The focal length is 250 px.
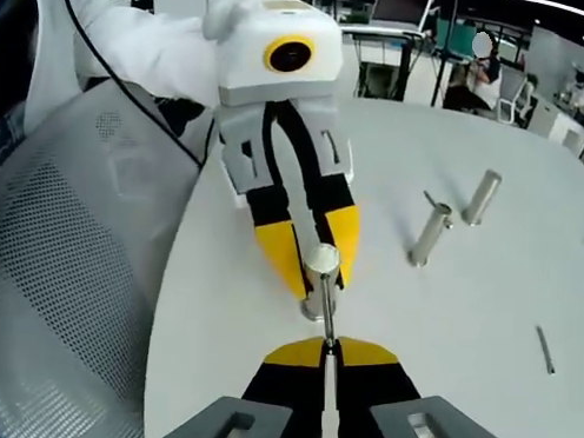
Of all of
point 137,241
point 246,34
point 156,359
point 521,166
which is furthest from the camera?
point 521,166

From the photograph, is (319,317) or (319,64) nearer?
(319,64)

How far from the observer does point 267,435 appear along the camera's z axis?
0.142 feet

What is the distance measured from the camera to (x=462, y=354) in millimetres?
133

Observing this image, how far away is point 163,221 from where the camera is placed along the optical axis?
24.5 centimetres

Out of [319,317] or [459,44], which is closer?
[319,317]

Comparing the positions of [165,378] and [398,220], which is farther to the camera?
[398,220]

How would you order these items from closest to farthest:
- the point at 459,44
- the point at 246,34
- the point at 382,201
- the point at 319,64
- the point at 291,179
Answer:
1. the point at 246,34
2. the point at 319,64
3. the point at 382,201
4. the point at 291,179
5. the point at 459,44

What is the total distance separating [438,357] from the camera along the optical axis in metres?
0.136

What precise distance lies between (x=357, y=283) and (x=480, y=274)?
0.405 ft

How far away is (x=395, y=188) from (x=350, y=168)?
0.469 feet

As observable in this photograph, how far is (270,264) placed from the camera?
203 millimetres

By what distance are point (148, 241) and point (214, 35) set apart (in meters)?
0.194

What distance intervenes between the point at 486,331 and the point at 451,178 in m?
0.214

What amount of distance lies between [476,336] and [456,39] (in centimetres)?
191.5

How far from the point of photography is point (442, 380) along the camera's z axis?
0.123 meters

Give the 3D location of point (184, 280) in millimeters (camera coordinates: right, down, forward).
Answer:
(-92, 51, 193)

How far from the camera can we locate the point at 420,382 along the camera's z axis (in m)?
0.125

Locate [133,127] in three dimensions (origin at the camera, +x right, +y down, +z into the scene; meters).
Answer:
(-0.180, -0.102, 0.227)

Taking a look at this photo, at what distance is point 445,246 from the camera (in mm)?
206

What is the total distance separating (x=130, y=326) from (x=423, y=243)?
0.846ft

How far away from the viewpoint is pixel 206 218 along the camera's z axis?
0.244m

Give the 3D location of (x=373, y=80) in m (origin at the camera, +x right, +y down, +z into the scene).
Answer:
(0.787, -1.408, 2.155)
